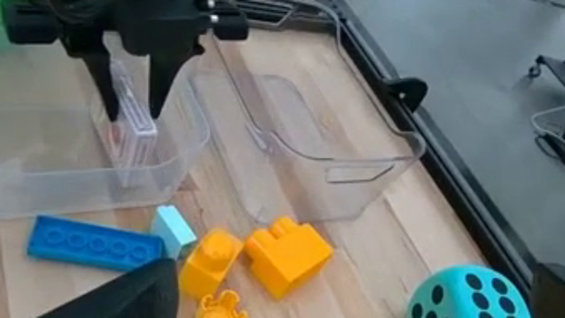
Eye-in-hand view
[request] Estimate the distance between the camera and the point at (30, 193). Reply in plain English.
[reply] The point at (30, 193) is at a depth of 41.3 cm.
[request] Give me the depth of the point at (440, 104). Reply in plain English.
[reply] The range from the camera to the point at (440, 104) is 295.7 cm.
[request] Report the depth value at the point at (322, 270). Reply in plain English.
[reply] Along the camera's viewing axis, the point at (322, 270) is 51.5 cm out.
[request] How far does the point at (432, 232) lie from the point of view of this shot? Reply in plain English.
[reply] In this image, the depth of the point at (432, 232) is roughly 62.0 cm.
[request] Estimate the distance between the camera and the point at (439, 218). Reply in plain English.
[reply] Looking through the camera, the point at (439, 218) is about 64.4 cm away.
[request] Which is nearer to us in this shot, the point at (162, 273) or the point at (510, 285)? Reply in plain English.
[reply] Comparing the point at (162, 273) and the point at (510, 285), the smaller distance from the camera belongs to the point at (162, 273).
